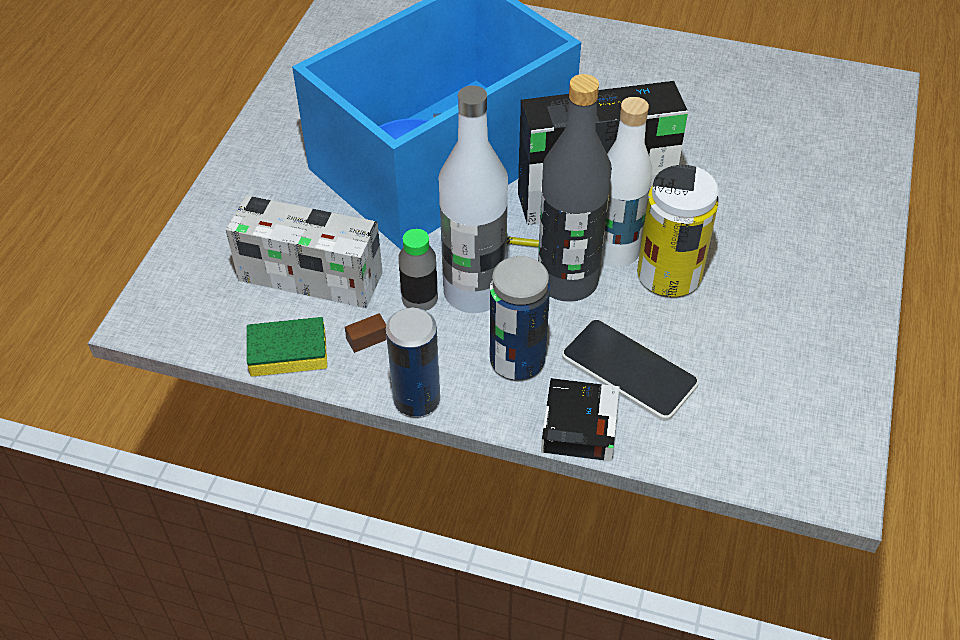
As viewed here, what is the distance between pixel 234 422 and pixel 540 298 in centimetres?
113.3

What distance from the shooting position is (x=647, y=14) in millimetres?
3001

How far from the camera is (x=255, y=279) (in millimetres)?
1384

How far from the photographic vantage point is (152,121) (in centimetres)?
273.5

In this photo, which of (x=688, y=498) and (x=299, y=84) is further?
(x=299, y=84)

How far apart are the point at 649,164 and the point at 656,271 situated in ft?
0.422

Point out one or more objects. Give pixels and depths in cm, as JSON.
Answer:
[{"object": "can", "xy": [413, 361], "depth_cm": 118.4}, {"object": "jar", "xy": [677, 230], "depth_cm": 128.4}]

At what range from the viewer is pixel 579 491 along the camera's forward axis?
6.819 feet

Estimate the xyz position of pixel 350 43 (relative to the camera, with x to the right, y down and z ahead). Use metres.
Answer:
(-0.162, -0.346, 1.422)

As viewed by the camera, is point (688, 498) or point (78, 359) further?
point (78, 359)

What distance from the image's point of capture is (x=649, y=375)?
1293 millimetres

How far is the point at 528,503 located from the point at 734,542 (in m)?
0.371

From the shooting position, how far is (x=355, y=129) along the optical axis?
134.7cm

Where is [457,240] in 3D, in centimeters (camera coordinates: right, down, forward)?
(-2.5, -8.9, 127.2)

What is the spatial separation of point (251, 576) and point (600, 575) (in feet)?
4.033

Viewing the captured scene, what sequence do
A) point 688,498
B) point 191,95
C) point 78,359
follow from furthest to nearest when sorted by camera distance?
point 191,95 → point 78,359 → point 688,498

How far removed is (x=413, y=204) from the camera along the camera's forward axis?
4.548 ft

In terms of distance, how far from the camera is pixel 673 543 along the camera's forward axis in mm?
2011
